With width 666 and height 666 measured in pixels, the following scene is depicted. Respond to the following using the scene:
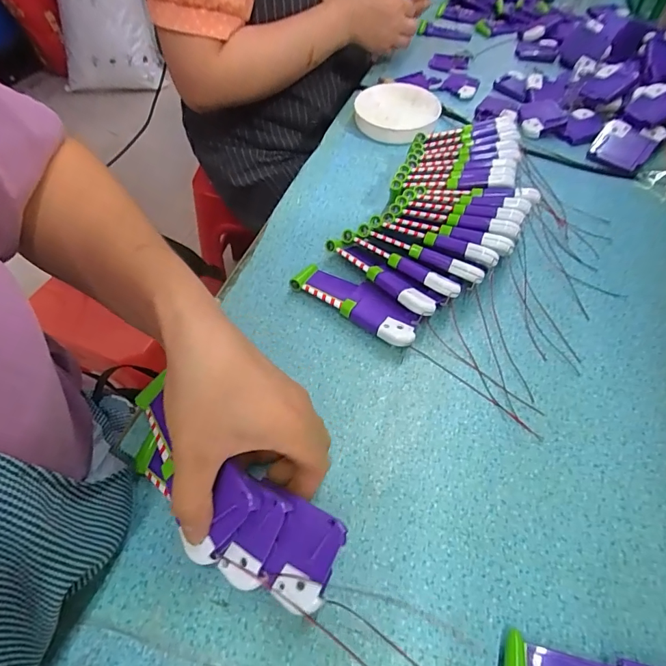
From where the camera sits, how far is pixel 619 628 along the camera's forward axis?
0.806ft

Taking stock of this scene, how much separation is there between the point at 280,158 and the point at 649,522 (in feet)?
2.280

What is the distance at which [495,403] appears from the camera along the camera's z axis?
0.329 m

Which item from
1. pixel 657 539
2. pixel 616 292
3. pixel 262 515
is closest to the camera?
pixel 262 515

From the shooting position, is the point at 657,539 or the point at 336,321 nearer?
the point at 657,539

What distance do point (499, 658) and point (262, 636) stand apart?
13.4cm

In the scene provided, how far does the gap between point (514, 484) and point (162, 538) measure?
0.237 meters

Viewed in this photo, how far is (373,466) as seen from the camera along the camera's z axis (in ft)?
0.982

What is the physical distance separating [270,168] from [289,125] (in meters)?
0.078

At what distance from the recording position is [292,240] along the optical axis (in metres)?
0.436

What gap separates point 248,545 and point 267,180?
631 millimetres

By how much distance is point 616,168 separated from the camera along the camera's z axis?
51.5 cm

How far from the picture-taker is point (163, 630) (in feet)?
0.793

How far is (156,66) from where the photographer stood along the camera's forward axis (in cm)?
199.4

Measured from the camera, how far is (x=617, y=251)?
0.432 metres

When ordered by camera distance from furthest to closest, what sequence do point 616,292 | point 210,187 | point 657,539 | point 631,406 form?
1. point 210,187
2. point 616,292
3. point 631,406
4. point 657,539

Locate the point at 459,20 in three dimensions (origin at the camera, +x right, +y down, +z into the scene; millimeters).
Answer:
(234, -580, 784)

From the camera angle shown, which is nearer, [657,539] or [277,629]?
[277,629]

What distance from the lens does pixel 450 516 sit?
0.281 meters

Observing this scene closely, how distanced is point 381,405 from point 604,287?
0.833 ft

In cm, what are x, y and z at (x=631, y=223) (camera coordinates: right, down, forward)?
(32.5, -12.0, 46.1)

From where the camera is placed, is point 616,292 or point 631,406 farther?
point 616,292

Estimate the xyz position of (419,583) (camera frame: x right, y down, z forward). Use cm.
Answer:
(5.3, 15.3, 25.8)
